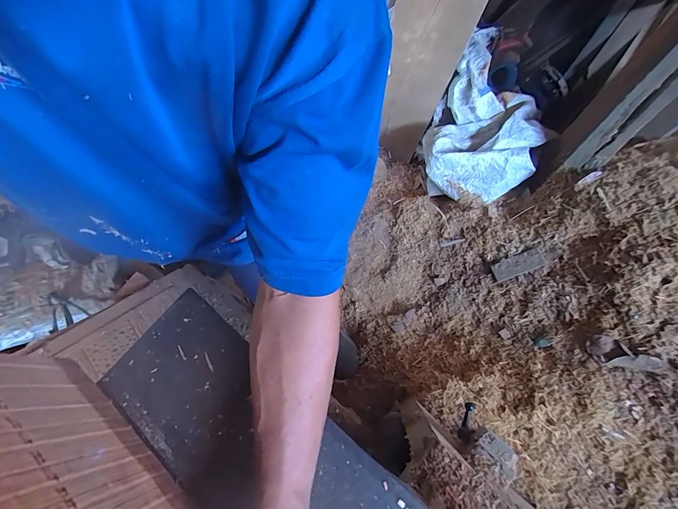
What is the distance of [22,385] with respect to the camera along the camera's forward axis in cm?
31.5

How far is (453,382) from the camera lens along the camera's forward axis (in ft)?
2.61

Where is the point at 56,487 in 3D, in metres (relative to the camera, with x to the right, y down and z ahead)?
(-0.210, 0.174, 0.257)

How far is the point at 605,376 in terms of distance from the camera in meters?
0.74

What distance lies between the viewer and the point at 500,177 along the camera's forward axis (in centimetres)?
103.1

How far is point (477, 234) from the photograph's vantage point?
40.01 inches

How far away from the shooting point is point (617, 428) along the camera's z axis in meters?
0.70

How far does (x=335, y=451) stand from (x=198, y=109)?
0.34 metres

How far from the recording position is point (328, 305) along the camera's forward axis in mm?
307

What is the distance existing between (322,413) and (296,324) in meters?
0.09

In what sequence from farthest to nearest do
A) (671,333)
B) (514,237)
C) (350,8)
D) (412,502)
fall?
(514,237)
(671,333)
(412,502)
(350,8)

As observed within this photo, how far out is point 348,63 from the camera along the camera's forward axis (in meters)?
0.21

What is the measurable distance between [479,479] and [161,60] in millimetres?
567

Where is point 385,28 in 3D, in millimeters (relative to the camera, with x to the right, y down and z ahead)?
(28, -139, 213)

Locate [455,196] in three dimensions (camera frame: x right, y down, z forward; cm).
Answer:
(36.2, -18.2, 107.7)

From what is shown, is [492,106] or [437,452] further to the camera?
[492,106]

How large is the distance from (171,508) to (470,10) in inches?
51.41

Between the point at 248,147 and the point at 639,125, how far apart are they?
3.092 ft

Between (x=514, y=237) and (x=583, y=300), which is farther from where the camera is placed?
(x=514, y=237)

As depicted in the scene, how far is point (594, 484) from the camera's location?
68.7 centimetres

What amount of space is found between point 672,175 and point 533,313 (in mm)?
445

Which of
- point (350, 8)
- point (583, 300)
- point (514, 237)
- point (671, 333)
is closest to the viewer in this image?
point (350, 8)

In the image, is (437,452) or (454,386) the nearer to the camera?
(437,452)
